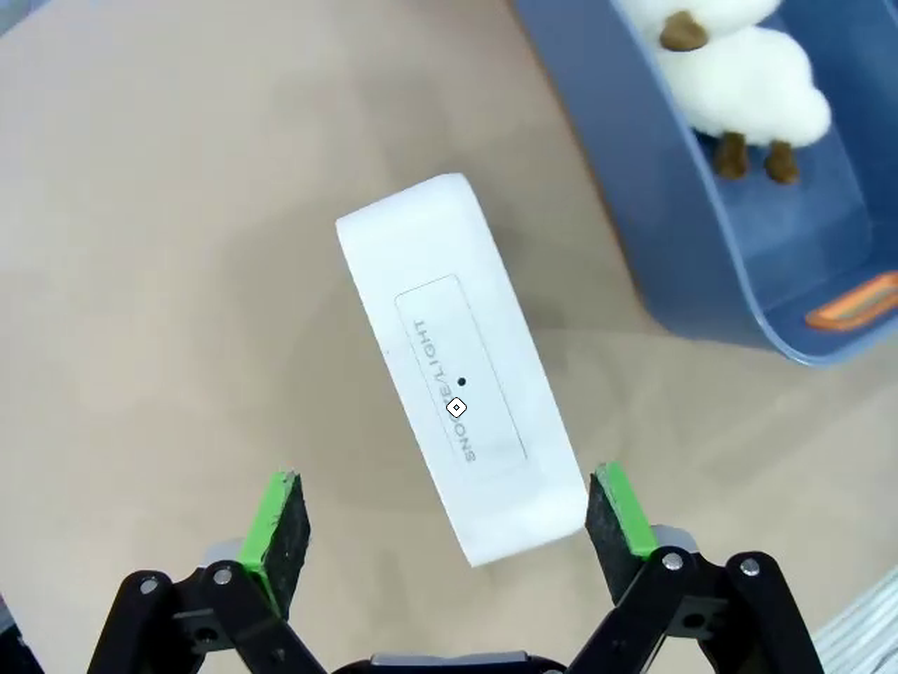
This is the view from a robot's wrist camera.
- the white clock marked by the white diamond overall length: 129 mm
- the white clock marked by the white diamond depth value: 159 mm
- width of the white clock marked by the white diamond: 46 mm
